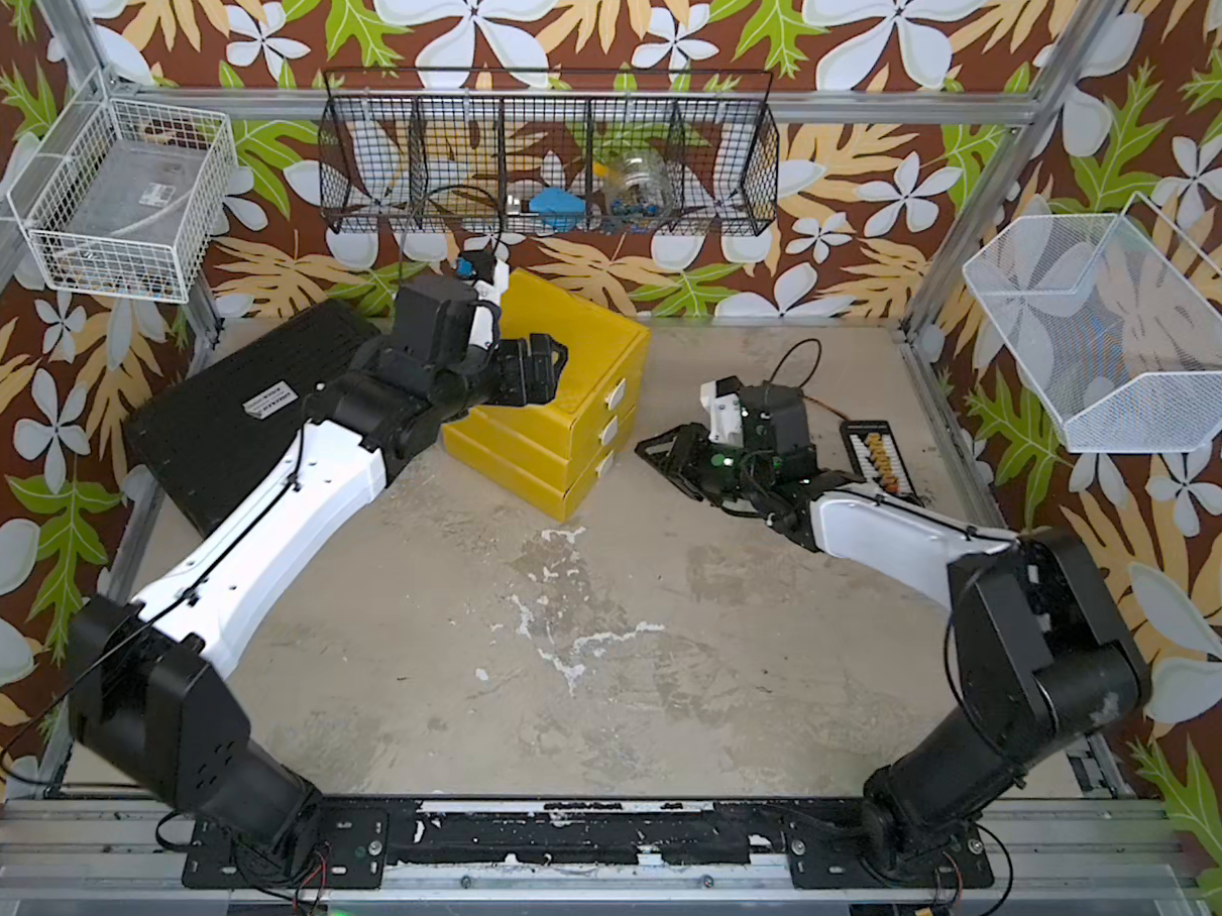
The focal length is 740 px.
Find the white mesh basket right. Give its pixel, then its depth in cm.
(1133, 341), 81.9 cm
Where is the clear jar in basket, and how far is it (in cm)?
(640, 192), 99.5 cm
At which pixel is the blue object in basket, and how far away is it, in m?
(560, 210), 0.957 m
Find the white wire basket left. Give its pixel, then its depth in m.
(123, 199), 0.871 m
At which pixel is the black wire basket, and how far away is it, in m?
(438, 150), 0.992 m
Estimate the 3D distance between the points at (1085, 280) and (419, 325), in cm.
82.9
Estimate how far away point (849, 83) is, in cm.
94.4
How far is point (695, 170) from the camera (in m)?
1.024
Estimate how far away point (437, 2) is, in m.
0.867
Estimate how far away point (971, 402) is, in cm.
113.7
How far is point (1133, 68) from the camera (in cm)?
83.1
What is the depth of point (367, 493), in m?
0.546
